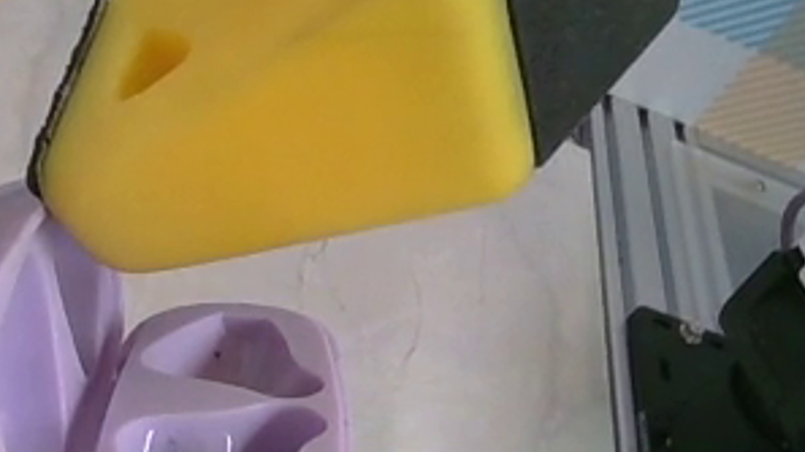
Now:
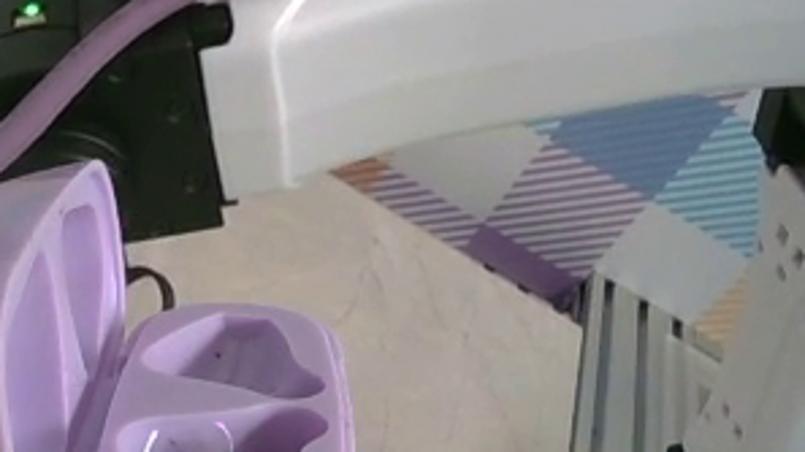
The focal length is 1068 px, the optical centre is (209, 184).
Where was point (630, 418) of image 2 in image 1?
[653, 240]
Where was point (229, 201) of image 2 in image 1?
moved
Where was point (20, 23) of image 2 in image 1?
moved
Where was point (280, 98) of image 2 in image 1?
moved
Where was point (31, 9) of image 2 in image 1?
moved
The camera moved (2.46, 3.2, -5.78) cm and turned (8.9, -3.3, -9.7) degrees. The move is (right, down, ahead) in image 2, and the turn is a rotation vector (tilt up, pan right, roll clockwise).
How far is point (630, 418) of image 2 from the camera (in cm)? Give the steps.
Match in image 1: (653, 240)
Lens distortion: small
With the camera's turn undone = (653, 240) rotated by (-8.9, 3.3, 9.7) degrees = (709, 496)
Shift in x = 709 - 630 = 79 px
Pixels from centre = 709 - 209 = 500 px
Depth = (focal length * move right - pixels from centre * move ahead) / shift = (1068 * 2.46 - 500 * (-5.78)) / 79 = (2627.28 - (-2890)) / 79 = 5517.28 / 79 = 69.8 cm
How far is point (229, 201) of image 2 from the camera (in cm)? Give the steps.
Match in image 1: it moved, so can't triangulate
Depth by eye: about 26.3 cm
